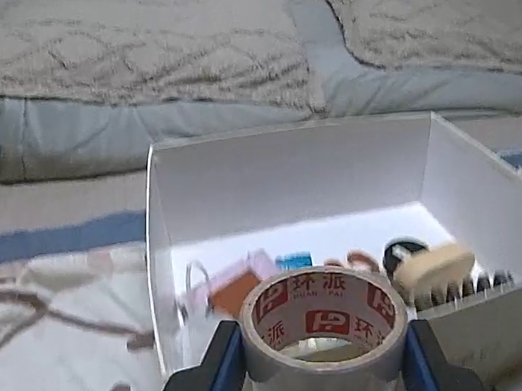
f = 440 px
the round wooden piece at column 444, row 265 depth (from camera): 37.6 cm
